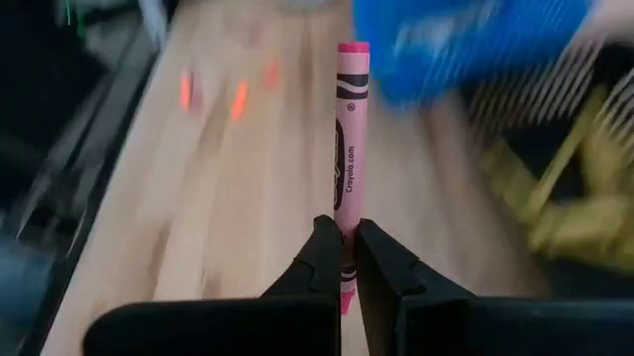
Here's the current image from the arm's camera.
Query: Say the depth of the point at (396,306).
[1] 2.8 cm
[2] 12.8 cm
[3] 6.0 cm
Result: [3] 6.0 cm
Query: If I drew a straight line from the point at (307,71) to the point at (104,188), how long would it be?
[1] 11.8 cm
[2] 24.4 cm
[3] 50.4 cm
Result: [2] 24.4 cm
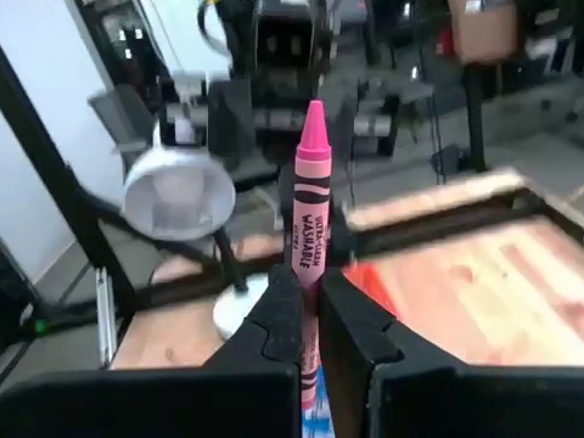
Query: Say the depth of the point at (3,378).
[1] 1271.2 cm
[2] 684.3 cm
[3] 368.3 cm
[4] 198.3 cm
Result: [4] 198.3 cm
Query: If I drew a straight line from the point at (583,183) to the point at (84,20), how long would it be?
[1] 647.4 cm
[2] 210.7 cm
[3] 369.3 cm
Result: [3] 369.3 cm
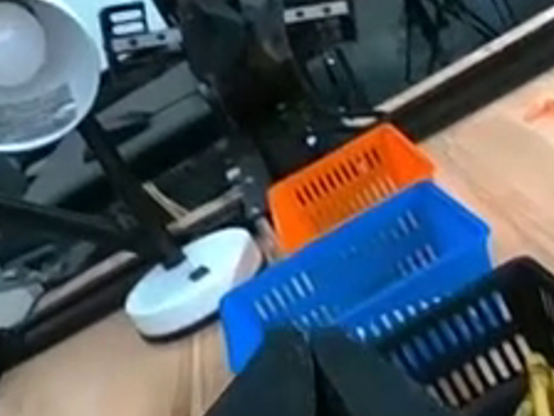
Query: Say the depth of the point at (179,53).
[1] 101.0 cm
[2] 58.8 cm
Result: [2] 58.8 cm
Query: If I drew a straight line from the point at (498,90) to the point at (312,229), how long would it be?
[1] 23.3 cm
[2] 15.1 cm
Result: [1] 23.3 cm
